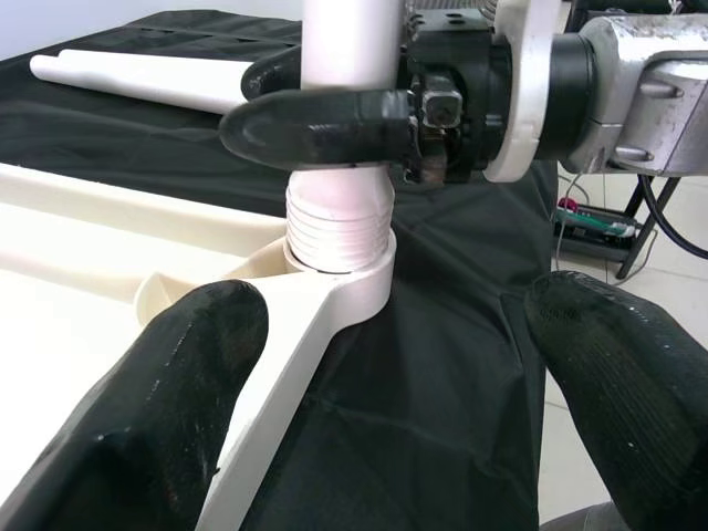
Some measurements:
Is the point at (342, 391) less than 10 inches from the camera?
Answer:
Yes.
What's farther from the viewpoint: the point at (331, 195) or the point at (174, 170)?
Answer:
point at (174, 170)
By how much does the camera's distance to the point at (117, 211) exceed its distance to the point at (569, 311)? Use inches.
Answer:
6.6
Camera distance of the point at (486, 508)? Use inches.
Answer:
6.4
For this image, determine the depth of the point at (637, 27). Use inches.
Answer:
5.5
